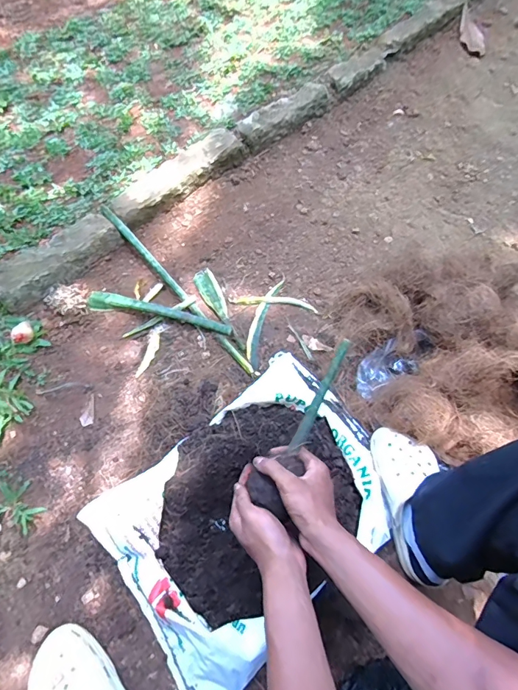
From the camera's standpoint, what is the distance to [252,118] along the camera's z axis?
1006 mm

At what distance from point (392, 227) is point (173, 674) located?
91.9 centimetres

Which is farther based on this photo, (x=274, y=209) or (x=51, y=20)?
(x=51, y=20)

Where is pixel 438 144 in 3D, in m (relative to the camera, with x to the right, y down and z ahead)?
(0.463, -0.516, 1.061)

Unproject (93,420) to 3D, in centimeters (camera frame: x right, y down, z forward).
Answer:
(-30.5, 13.9, 75.8)

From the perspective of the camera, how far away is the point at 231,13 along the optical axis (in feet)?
4.105

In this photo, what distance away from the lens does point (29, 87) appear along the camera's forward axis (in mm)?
1125

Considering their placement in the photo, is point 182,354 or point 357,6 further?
point 357,6

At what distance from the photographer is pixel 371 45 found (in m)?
1.121

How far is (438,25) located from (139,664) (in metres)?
1.641

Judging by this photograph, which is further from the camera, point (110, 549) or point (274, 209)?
point (274, 209)

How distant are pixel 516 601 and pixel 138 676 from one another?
52.4 centimetres

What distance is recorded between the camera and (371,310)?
74.5 cm

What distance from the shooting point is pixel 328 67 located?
1113 mm

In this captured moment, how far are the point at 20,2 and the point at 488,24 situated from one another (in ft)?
4.759

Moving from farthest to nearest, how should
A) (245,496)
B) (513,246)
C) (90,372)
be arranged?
(513,246) → (90,372) → (245,496)

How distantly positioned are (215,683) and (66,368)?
22.51 inches

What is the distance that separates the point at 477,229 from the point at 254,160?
55.3cm

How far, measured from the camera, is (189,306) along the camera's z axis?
82.8 centimetres

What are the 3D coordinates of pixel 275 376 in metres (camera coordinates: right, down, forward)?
(0.031, 0.060, 0.774)

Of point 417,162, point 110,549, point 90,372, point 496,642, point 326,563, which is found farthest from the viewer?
point 417,162

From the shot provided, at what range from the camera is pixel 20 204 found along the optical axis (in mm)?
919

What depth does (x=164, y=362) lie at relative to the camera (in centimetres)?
79.6
